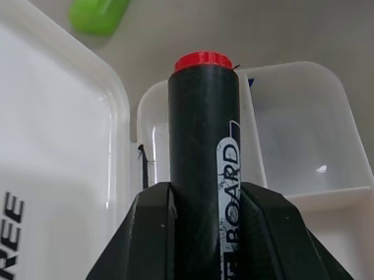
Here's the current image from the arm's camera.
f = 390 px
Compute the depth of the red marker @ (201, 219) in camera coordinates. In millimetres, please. approximately 84 mm
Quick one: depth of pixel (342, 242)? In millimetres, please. approximately 155 mm
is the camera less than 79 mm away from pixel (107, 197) no
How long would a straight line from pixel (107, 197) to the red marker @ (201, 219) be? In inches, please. approximately 3.7 in
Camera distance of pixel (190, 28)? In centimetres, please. approximately 23.8 cm
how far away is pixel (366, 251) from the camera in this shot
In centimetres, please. approximately 15.1 cm
